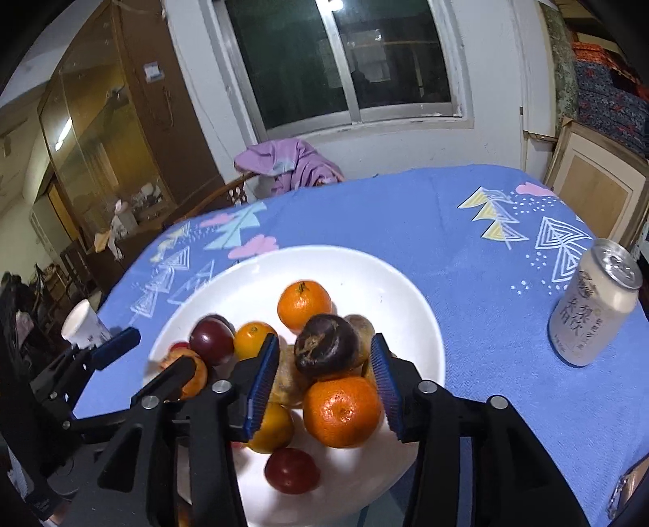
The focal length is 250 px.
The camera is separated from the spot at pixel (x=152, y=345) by twenty-six centimetres.
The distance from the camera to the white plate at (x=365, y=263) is twenty-three centimetres.
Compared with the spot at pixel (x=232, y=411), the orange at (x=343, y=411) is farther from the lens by five centimetres.
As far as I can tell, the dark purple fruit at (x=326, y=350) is thirteen centimetres from the camera.
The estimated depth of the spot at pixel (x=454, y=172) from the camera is thirty-eight centimetres.
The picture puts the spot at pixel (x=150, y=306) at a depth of thirty-three centimetres.
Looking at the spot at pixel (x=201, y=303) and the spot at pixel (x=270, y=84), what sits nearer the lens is the spot at pixel (x=201, y=303).
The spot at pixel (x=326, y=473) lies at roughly twelve centimetres from the camera.
